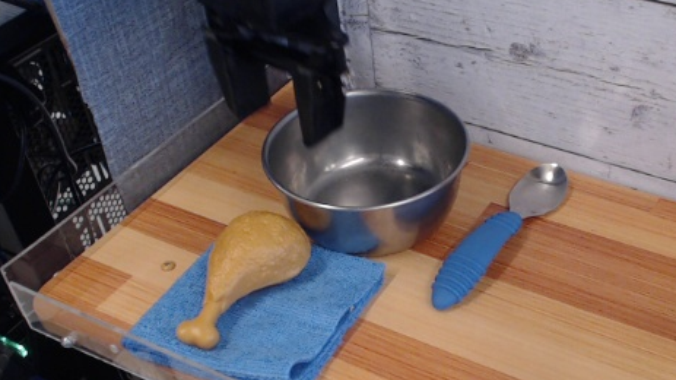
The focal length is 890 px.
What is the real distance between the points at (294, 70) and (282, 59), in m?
0.018
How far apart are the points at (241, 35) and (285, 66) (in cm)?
3.6
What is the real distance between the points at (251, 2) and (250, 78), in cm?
6.4
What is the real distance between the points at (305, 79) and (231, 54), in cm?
6.1
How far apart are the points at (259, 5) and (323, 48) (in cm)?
3.8
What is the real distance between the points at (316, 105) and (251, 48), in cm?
5.4
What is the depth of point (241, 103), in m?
0.512
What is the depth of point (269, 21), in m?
0.452
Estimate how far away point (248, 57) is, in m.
0.490
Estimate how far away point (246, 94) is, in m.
0.512
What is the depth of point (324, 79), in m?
0.463
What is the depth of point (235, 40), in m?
0.487
